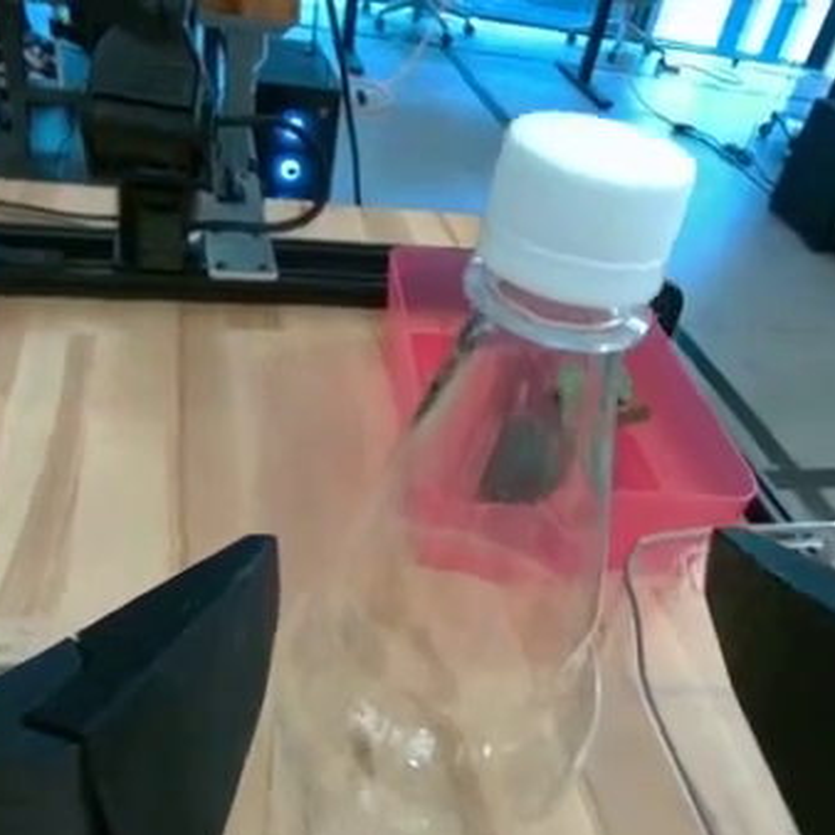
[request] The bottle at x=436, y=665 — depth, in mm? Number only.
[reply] 179
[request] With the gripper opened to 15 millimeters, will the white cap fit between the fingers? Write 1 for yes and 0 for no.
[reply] 0
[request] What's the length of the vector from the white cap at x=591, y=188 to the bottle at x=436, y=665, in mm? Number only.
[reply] 110
